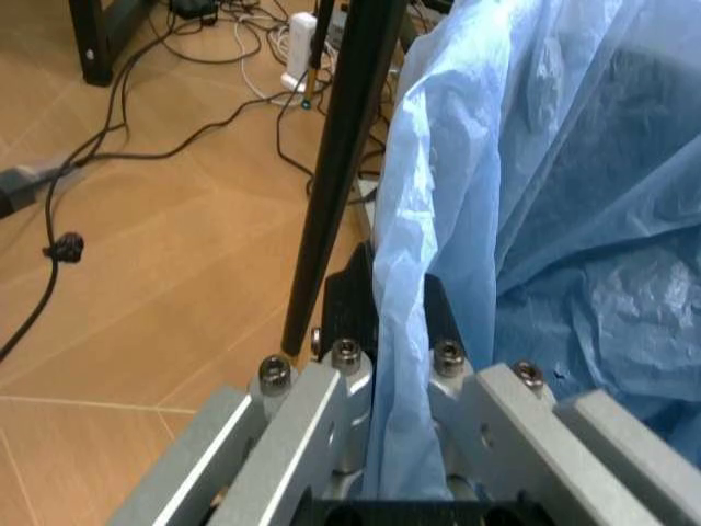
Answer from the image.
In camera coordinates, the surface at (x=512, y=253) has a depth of 186 millimetres.
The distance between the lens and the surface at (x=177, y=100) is 931 millimetres.
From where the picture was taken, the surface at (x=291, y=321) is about 437 millimetres away.
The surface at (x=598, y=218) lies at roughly 167 millimetres from the camera.
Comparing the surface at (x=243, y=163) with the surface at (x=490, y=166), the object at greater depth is the surface at (x=243, y=163).
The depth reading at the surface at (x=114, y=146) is 768 millimetres.
